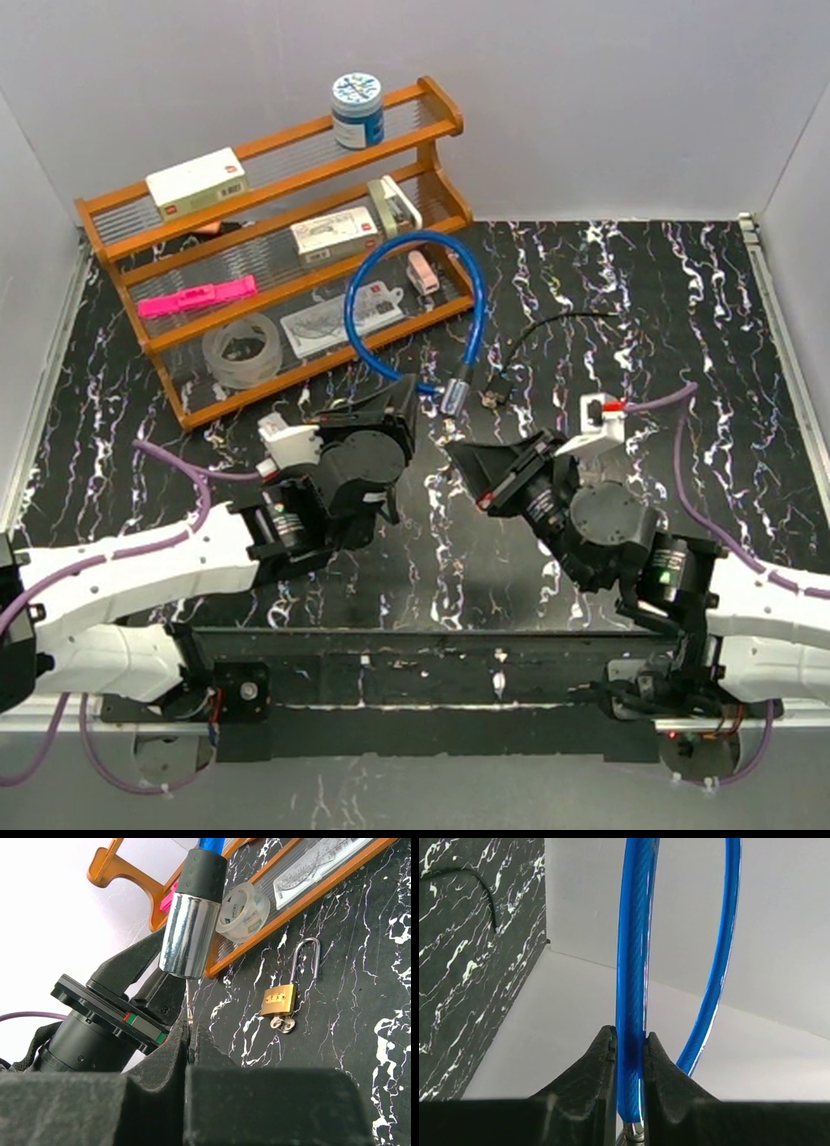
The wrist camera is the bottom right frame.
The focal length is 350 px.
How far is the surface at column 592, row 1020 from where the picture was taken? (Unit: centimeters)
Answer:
Estimated at 83.7 cm.
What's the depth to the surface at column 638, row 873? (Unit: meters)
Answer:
About 0.118 m from the camera.
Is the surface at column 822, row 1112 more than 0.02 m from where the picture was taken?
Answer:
Yes
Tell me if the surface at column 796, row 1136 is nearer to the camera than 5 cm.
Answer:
Yes
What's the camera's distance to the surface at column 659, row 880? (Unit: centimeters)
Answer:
69.1 cm, roughly.
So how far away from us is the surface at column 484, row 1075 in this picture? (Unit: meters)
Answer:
About 0.714 m.
